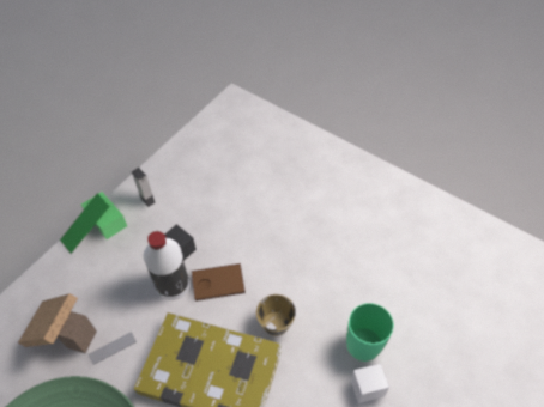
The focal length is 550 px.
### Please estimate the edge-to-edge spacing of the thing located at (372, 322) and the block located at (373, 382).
0.020 m.

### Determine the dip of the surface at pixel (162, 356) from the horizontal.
0 deg.

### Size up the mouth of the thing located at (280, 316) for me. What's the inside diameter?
0.066 m.

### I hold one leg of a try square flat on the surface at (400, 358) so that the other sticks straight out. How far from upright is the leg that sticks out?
0 deg.

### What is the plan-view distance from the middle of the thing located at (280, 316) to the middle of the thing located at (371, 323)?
0.162 m.

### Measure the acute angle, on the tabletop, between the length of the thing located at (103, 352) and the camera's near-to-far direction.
60 deg.

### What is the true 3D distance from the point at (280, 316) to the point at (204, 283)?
0.161 m.

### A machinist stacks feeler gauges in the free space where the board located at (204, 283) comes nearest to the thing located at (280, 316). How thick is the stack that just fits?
0.057 m.

